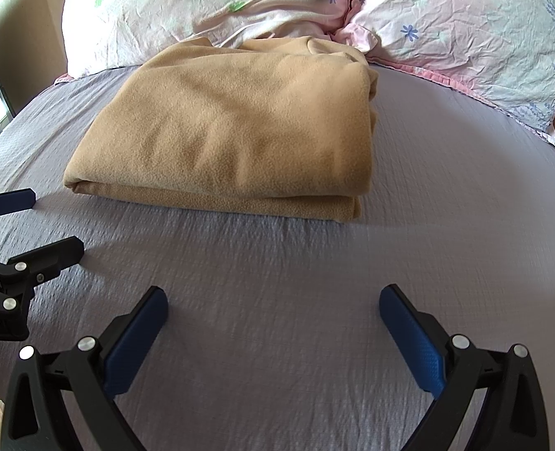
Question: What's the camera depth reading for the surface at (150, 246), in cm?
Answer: 12.6 centimetres

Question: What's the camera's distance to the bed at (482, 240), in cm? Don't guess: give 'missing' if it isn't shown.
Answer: 13.2 centimetres

